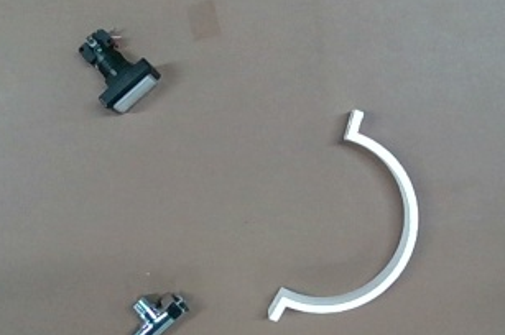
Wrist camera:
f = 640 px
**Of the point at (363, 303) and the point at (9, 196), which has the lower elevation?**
It's the point at (9, 196).

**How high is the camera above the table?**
It's 22.1 in up.

